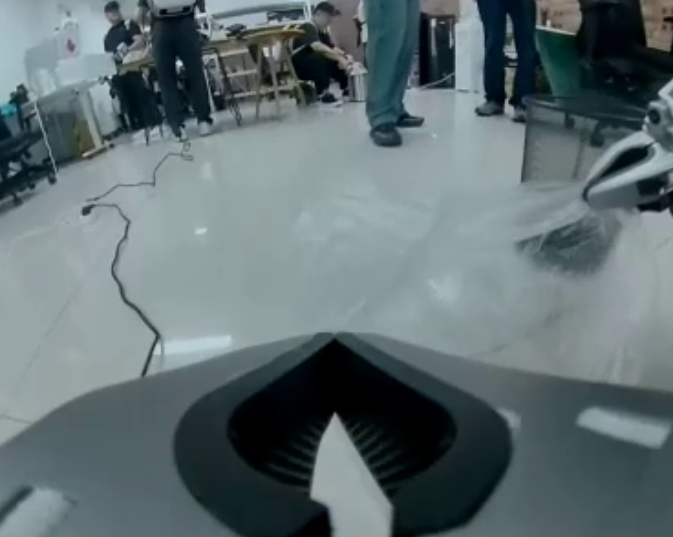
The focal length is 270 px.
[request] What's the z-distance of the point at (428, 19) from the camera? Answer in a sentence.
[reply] Seen from the camera, the point at (428, 19) lies at a depth of 2.839 metres.
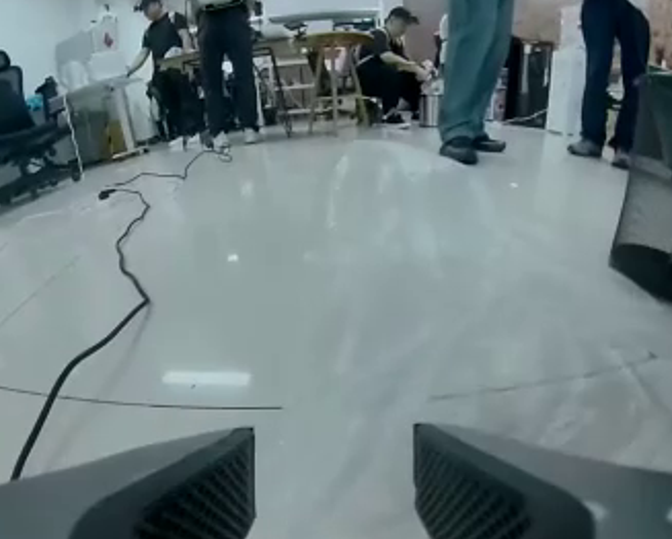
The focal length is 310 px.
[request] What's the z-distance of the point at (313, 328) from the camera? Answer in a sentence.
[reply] Seen from the camera, the point at (313, 328) lies at a depth of 0.318 metres.
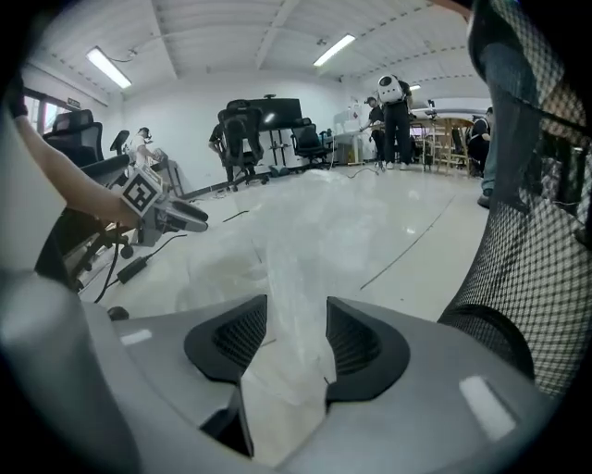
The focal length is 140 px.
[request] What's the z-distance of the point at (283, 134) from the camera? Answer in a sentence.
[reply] Seen from the camera, the point at (283, 134) lies at a depth of 2.851 metres.
